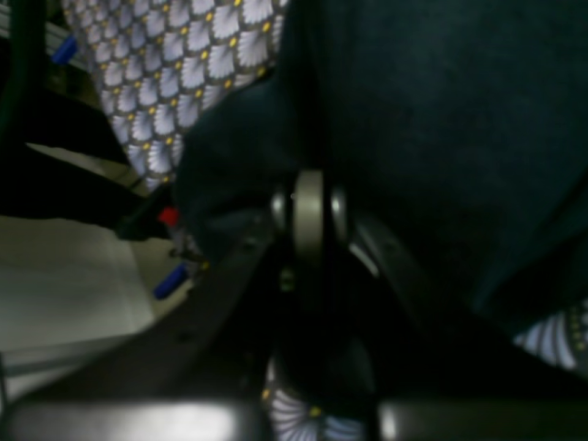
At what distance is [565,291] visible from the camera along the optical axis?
0.095 m

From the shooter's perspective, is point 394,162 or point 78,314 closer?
point 394,162

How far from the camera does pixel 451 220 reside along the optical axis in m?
0.114

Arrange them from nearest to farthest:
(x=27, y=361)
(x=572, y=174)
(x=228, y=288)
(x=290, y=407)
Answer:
(x=228, y=288), (x=572, y=174), (x=290, y=407), (x=27, y=361)

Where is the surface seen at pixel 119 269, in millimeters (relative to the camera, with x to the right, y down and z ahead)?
(-842, 237, 1708)

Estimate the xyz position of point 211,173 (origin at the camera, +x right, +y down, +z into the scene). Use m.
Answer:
(-0.037, -0.021, 0.155)

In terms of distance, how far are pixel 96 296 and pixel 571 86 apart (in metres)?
1.767

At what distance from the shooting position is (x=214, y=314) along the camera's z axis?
0.205ft

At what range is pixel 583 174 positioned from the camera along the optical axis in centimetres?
9.6

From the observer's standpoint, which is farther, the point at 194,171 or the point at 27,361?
the point at 27,361

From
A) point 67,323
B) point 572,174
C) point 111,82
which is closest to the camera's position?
point 572,174

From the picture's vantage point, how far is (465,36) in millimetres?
111

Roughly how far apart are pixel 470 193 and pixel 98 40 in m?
0.364

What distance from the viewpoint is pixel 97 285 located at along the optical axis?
1.582 m

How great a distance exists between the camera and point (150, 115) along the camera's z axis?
26.0cm

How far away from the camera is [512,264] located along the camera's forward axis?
10.4cm

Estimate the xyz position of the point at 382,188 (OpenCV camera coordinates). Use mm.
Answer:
(33, -12, 122)

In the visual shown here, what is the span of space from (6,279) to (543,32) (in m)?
1.783

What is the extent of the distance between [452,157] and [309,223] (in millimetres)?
58

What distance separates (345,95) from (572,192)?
82mm

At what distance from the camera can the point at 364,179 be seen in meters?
0.124

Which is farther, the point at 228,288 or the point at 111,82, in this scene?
the point at 111,82

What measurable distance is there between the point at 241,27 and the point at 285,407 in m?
0.210
